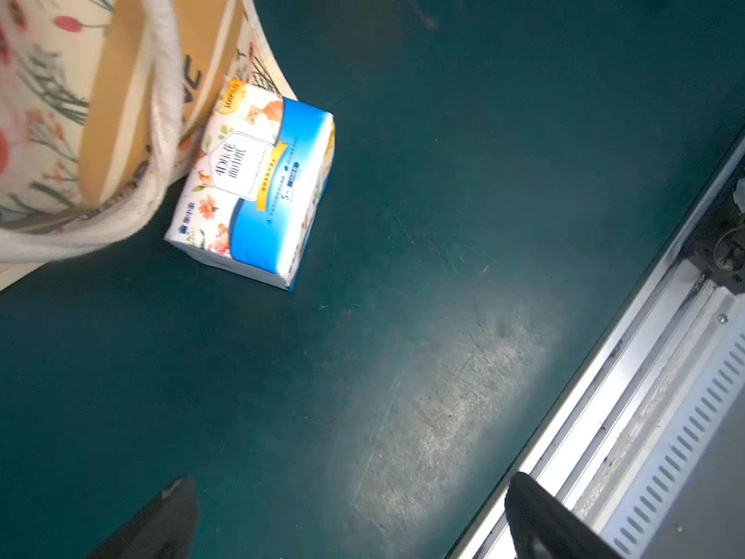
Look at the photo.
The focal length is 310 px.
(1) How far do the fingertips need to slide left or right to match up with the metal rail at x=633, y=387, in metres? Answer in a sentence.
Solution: To line the gripper up with the metal rail at x=633, y=387, it needs to move 0.272 metres to the right.
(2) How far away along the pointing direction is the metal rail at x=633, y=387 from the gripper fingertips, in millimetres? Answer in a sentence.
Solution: The remaining forward travel before the fingers are even with the metal rail at x=633, y=387 is 168 millimetres.
